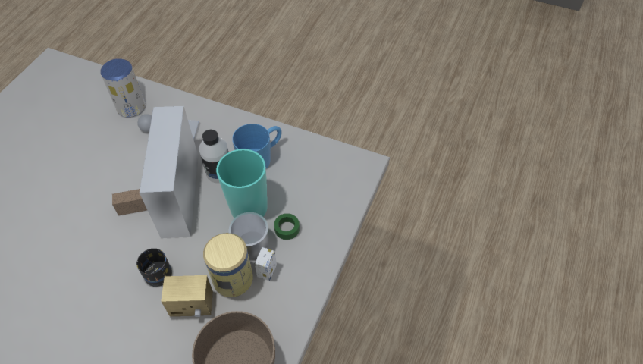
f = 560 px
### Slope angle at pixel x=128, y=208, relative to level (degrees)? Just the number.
90

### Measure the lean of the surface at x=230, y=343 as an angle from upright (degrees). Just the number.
90

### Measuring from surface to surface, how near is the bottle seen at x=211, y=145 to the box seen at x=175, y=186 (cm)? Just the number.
2

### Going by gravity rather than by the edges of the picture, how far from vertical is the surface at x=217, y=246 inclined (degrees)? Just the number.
90

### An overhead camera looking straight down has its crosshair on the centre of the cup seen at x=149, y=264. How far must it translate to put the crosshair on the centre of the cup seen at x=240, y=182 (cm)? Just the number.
21

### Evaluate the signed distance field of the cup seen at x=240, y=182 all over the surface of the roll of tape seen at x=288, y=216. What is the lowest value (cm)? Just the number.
3

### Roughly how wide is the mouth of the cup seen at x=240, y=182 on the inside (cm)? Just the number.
8

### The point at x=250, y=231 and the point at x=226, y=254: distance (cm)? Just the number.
15

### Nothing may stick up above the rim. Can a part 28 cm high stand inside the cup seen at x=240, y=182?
No

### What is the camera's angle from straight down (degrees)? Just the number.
36

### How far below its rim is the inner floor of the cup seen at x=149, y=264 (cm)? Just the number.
5

